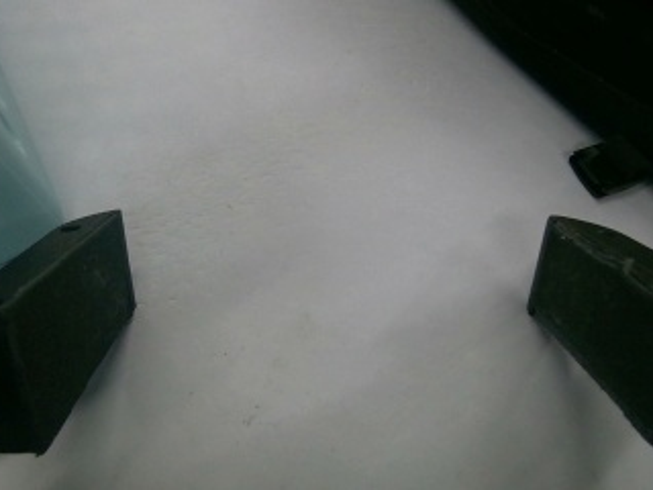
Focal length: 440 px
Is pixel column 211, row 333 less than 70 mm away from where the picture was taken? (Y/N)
N

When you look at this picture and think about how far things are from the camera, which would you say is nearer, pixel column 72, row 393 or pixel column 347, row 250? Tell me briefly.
Pixel column 72, row 393, it seems.

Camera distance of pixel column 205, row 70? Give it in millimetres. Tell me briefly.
Roughly 129 mm.

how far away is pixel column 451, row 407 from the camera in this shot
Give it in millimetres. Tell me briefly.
Approximately 92 mm.

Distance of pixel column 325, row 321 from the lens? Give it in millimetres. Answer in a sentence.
I'd estimate 98 mm.

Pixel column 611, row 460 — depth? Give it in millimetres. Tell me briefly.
Estimated at 90 mm.

